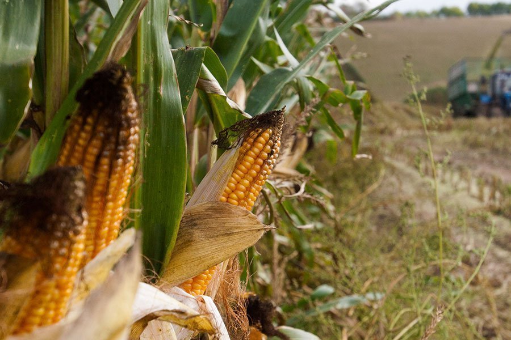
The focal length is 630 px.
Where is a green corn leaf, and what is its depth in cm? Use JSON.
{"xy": [338, 305], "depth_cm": 95.2}
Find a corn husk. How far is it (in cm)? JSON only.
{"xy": [209, 239], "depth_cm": 46.3}
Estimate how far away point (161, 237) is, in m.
0.49
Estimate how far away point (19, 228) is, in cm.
35.1
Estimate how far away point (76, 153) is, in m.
0.39
